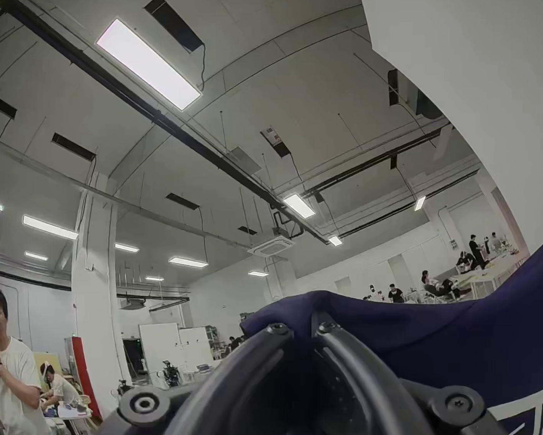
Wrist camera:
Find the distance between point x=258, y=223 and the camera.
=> 8.41 metres
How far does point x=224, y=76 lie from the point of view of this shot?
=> 3.32 metres
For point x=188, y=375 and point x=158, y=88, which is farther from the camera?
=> Point x=188, y=375
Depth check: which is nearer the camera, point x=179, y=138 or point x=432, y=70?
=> Point x=432, y=70
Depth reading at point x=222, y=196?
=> 6.51 metres
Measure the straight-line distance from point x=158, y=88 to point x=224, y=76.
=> 2.10 metres
